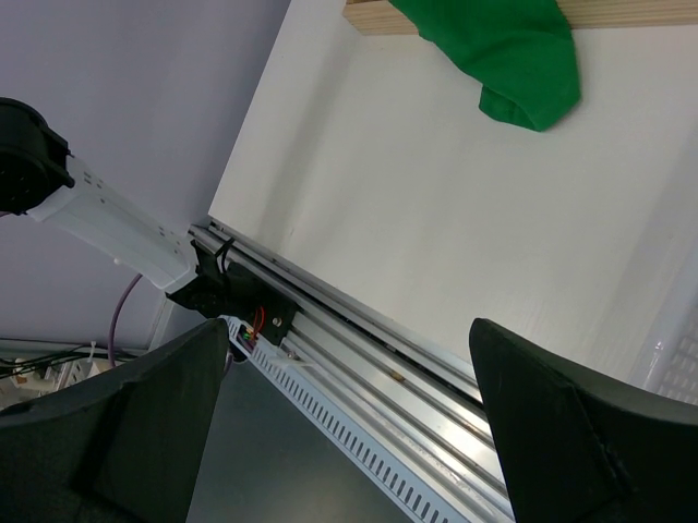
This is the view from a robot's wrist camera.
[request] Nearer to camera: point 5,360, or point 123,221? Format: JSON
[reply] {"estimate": "point 123,221"}
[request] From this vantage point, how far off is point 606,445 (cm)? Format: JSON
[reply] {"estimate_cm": 7.0}
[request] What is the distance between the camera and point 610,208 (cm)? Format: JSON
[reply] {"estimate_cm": 37.1}
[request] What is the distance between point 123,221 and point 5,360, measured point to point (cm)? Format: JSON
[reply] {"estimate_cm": 52.7}
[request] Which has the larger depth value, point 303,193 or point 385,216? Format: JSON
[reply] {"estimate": "point 303,193"}
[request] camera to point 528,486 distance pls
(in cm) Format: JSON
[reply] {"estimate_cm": 10.1}
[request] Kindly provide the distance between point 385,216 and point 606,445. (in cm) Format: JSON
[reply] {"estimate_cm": 48.3}
